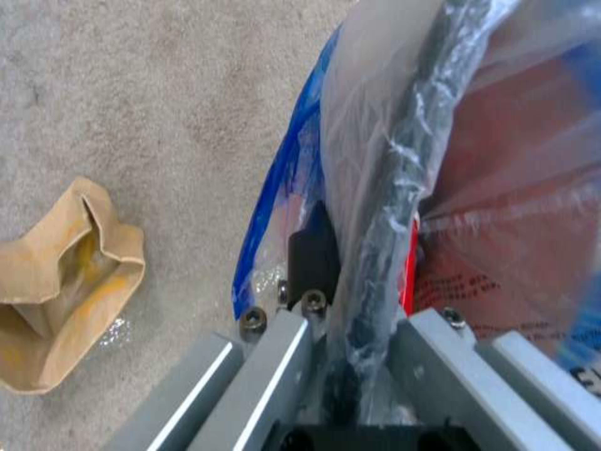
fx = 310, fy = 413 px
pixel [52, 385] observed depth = 30.7 cm
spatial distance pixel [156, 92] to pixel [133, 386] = 28.2 cm
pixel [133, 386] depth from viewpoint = 39.0 cm
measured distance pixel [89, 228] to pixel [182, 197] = 11.0 cm
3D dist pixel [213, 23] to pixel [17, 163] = 25.5 cm
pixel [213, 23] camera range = 39.1 cm
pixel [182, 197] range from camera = 39.3 cm
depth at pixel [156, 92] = 37.8 cm
